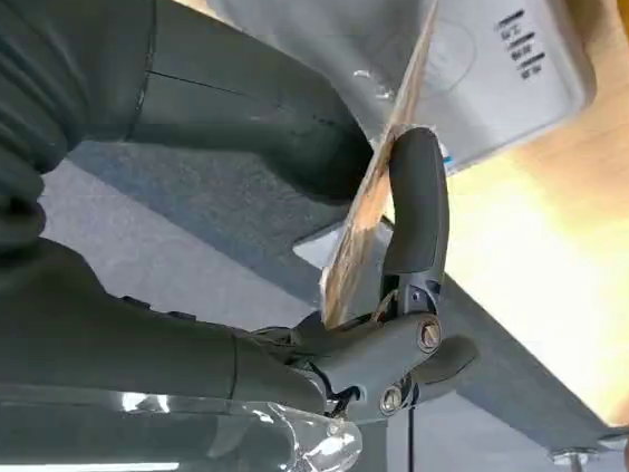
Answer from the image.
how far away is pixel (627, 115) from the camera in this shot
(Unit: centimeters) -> 18.5 centimeters
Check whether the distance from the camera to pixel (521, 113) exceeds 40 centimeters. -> No
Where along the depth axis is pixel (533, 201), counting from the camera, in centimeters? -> 23.0 centimeters
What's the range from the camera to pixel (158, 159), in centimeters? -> 137.8 centimeters
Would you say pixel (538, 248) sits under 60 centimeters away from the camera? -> Yes
